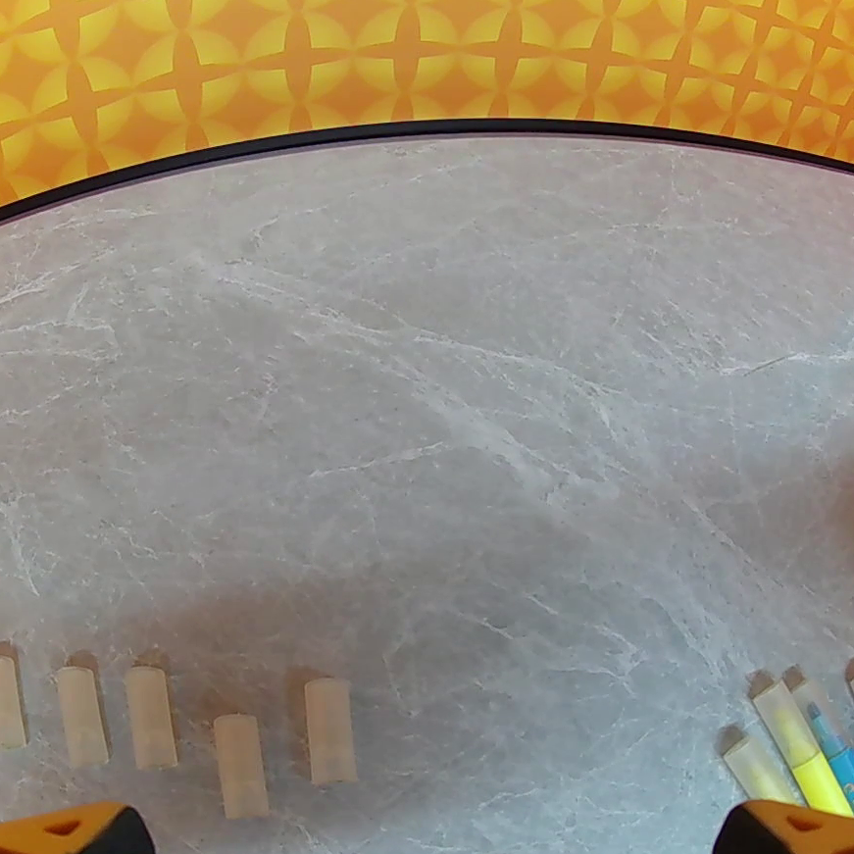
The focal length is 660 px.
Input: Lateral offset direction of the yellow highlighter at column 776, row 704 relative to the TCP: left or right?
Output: Right, I think.
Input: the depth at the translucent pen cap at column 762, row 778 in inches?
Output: 8.3 in from the camera.
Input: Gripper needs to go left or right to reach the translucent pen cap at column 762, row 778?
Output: That's right.
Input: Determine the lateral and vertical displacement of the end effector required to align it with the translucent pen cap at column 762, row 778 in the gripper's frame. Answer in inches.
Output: The gripper should go 5.5 in right and 4.0 in down.
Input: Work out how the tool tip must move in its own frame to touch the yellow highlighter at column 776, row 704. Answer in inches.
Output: In the gripper's own frame, the offset from the fingertips to the yellow highlighter at column 776, row 704 is 5.9 in right, 3.4 in down and 3.9 in forward.
